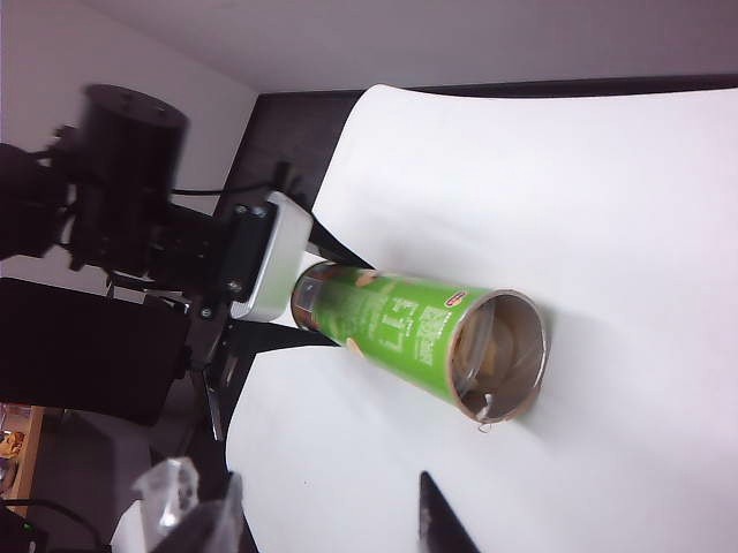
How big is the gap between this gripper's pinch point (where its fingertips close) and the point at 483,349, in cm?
19.8

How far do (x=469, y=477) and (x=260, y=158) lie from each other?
282.8 cm

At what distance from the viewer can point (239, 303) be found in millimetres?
306

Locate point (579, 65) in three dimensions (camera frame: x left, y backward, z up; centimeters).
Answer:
(-42.7, -110.4, 44.0)

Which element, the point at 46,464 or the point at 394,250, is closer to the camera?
the point at 394,250

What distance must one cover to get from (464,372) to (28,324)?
6.559ft

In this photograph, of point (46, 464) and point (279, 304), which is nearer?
point (279, 304)

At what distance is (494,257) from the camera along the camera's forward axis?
0.357 metres

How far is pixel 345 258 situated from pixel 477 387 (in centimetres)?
15.4

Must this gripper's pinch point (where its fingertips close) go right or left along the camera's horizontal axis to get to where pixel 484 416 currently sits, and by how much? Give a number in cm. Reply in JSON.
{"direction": "right", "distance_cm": 6.7}

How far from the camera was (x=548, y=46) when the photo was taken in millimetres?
1072

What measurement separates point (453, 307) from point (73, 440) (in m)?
3.229

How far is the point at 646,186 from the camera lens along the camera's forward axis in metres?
0.280

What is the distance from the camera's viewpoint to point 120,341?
2.018 m

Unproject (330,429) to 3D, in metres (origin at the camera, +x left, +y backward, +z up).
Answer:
(0.039, -0.454, -0.134)

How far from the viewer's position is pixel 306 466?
468 millimetres

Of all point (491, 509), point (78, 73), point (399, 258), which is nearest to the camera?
point (491, 509)

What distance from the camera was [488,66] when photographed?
4.297 ft

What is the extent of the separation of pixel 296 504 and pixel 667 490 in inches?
12.72

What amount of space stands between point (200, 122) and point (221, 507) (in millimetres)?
3128

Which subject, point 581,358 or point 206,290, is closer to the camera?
point 581,358

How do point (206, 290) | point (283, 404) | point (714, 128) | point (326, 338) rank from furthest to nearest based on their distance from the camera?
point (283, 404) > point (326, 338) > point (206, 290) > point (714, 128)

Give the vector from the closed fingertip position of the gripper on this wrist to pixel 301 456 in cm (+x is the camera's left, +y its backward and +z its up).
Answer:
(5.9, -38.4, -12.9)

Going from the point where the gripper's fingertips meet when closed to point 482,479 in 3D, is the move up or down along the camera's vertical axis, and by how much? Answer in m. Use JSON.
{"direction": "down", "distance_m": 0.083}

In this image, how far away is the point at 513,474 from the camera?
293 mm

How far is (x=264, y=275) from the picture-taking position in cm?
28.8

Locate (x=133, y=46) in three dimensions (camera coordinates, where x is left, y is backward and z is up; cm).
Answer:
(121.0, -263.1, 114.0)
